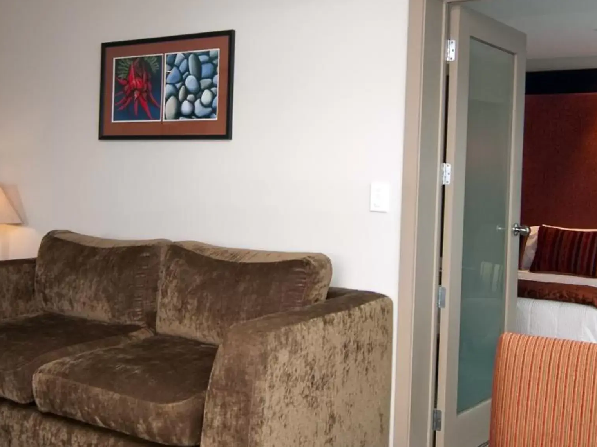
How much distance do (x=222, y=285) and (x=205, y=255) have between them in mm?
221

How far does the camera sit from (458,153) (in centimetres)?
350

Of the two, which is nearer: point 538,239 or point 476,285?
point 476,285

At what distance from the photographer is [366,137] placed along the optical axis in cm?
340

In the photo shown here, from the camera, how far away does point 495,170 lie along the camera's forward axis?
3.90 metres

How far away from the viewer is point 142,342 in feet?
11.1

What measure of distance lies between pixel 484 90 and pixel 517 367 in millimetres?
2360

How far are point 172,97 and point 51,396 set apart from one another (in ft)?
5.46

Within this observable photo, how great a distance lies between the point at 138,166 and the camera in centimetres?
417

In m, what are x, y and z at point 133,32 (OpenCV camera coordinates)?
(-0.88, -1.01, 4.16)

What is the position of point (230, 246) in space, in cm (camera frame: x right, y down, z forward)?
(-33, 11, 386)

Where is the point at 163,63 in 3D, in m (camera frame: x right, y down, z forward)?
(-0.69, -0.82, 4.04)

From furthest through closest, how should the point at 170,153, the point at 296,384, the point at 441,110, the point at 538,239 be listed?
the point at 538,239 > the point at 170,153 > the point at 441,110 > the point at 296,384

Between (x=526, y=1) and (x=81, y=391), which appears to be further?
(x=526, y=1)

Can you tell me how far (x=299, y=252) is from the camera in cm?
359

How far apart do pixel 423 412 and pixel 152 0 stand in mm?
2425

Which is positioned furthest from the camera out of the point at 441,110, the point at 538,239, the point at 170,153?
the point at 538,239

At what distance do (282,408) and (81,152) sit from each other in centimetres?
233

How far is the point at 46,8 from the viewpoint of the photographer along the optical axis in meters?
4.51

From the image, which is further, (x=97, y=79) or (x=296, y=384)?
(x=97, y=79)

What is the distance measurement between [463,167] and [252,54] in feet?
3.65

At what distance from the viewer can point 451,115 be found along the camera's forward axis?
11.3 feet

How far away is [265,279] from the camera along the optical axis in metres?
3.28
